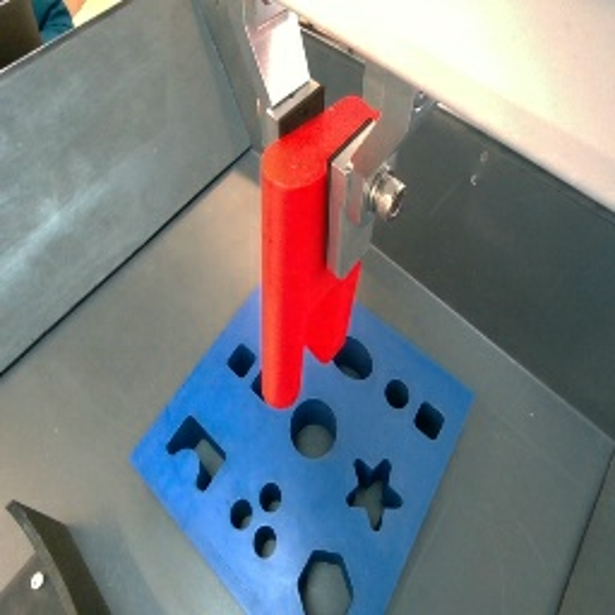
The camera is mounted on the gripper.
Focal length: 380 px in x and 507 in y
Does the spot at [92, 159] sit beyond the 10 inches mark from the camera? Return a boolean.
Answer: true
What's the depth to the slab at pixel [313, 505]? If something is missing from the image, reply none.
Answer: 12.2 inches
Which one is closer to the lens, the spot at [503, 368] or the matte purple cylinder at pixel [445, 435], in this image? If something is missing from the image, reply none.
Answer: none
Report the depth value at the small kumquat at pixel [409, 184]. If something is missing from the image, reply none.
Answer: none
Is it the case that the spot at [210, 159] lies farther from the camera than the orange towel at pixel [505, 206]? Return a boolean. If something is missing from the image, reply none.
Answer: none
